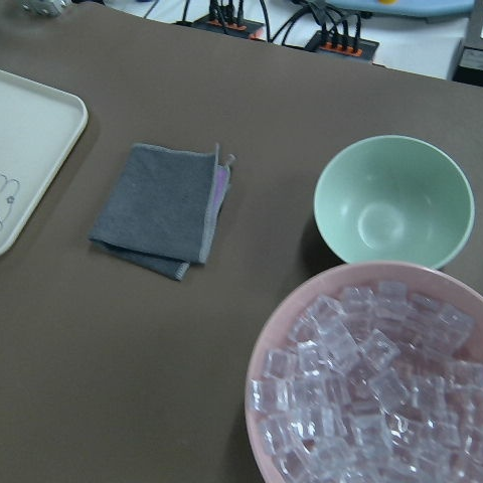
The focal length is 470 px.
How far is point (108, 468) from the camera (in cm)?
42.4
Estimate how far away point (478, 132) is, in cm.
48.2
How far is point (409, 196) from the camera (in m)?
0.454
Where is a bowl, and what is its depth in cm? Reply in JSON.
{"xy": [393, 200], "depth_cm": 46.0}
